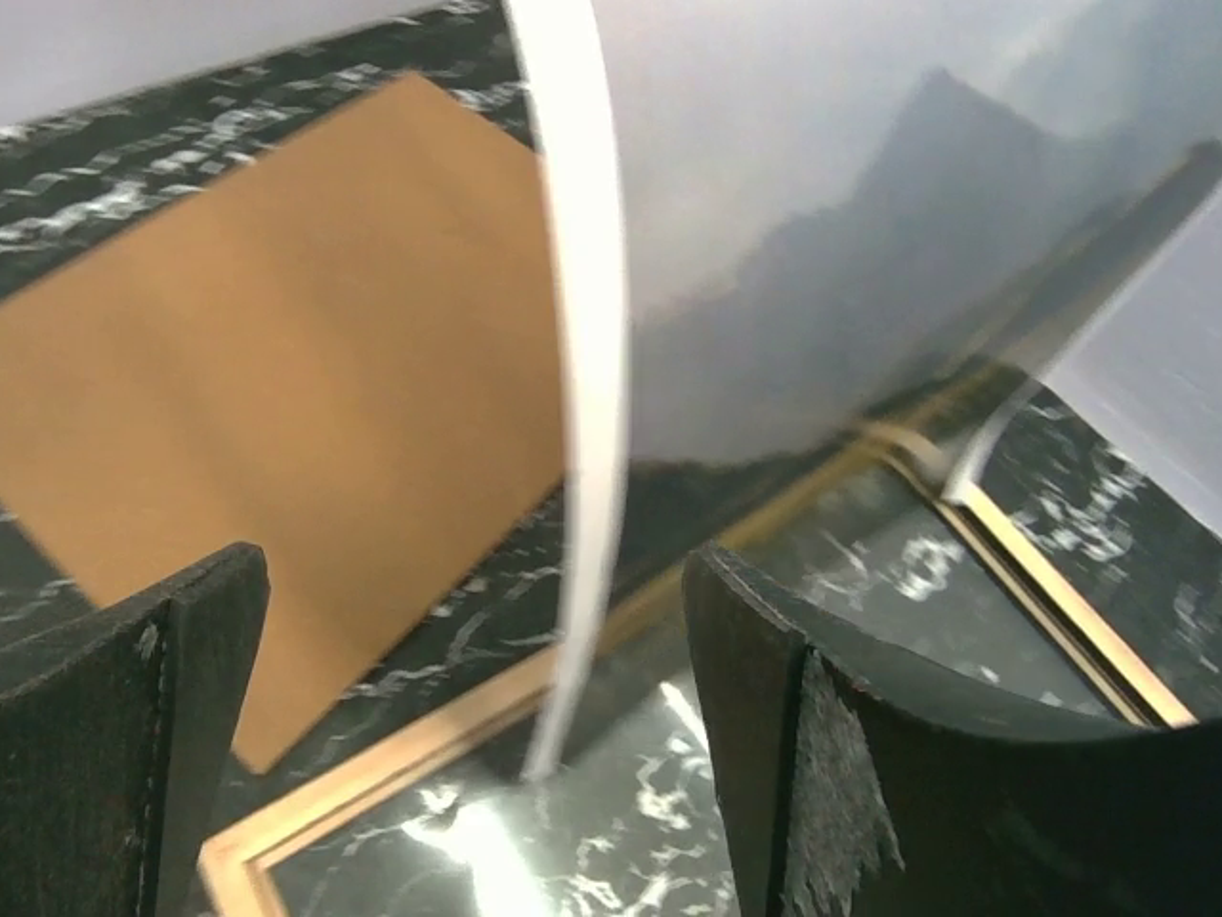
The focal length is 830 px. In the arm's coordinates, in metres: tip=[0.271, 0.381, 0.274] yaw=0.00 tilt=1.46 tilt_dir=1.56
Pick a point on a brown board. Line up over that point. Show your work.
Brown board: at (272, 381)
Where the gripper would land: (434, 827)
Error right in the image ≈ -0.101 m
Error up in the image ≈ 0.231 m
Image right, in the arm's axes = (cos(yaw), sin(yaw)) = (cos(0.00), sin(0.00)) = (1.000, 0.000)
Image up, in the arm's axes = (-sin(yaw), cos(yaw)) = (0.000, 1.000)
Move = error right · image right + error up · image up = -0.101 · (1.000, 0.000) + 0.231 · (0.000, 1.000) = (-0.101, 0.231) m
New position = tip + move = (0.271, 0.381) + (-0.101, 0.231) = (0.170, 0.612) m
Length of the move = √((-0.101)² + 0.231²) = 0.252 m
Lined up to begin with (within 0.02 m)? 0.252 ≥ 0.02, so no
